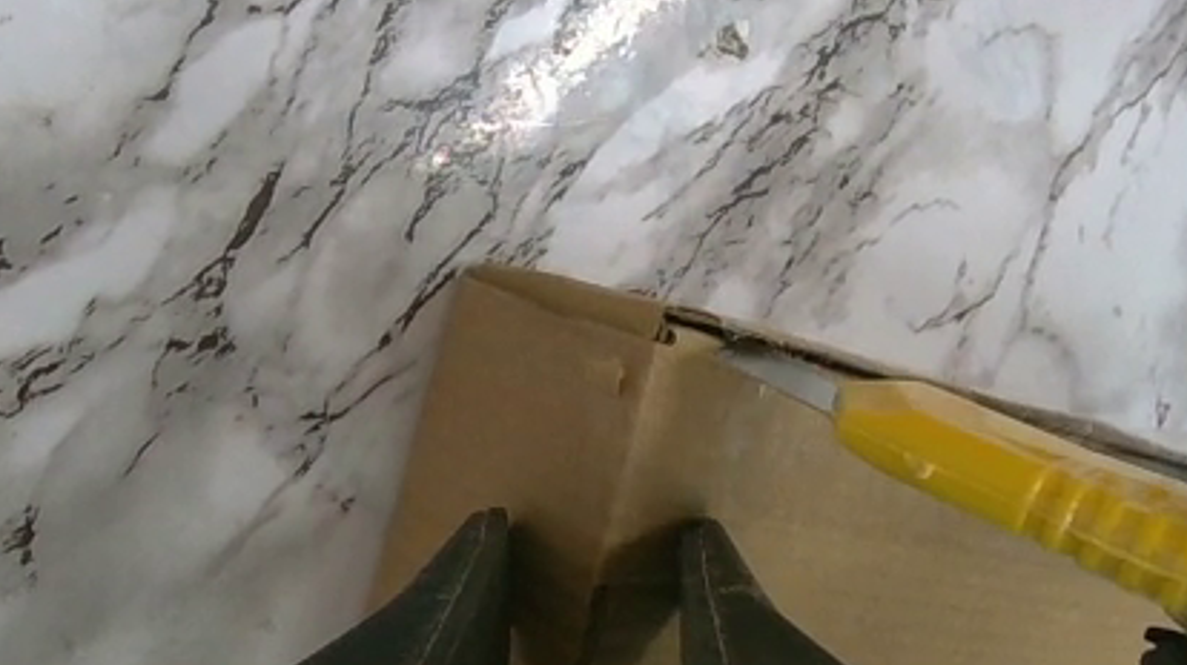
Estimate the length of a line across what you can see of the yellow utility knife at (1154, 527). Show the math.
Physical size ≈ 1.1 cm
Endpoints: (1127, 586), (1175, 482)
Size in pixels = sqrt((1175 - 1127)^2 + (586 - 482)^2) = 115 px
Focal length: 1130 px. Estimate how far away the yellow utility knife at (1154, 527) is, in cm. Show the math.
Depth = focal length * physical size / size in pixels = 1130 * 1.1 / 115 = 10.8 cm
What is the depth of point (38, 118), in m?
0.13
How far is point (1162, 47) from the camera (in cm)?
26.4
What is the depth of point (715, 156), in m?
0.20
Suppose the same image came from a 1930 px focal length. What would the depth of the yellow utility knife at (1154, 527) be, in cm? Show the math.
Depth = focal length * physical size / size in pixels = 1930 * 1.1 / 115 = 18.5 cm
